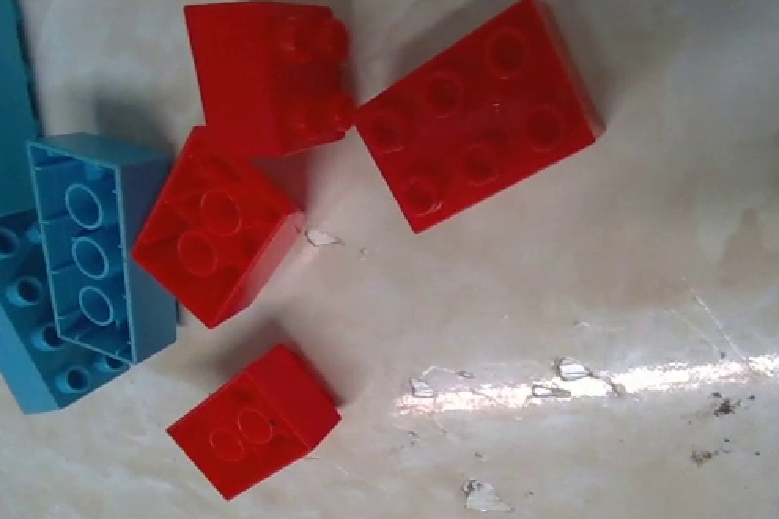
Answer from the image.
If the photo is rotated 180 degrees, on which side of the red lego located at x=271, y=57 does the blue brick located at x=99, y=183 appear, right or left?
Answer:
Right.
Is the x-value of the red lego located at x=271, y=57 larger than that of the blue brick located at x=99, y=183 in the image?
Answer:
Yes.
